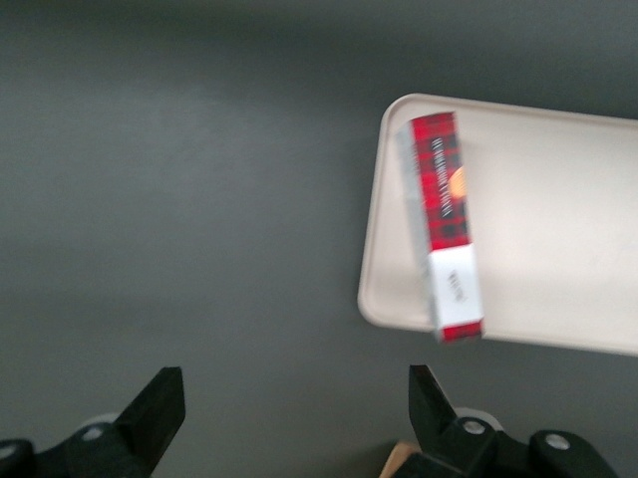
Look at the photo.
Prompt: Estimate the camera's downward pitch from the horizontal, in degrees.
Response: approx. 83 deg

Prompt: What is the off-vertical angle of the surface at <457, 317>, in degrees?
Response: approx. 88 deg

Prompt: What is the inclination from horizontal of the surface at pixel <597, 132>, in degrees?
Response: approx. 1 deg

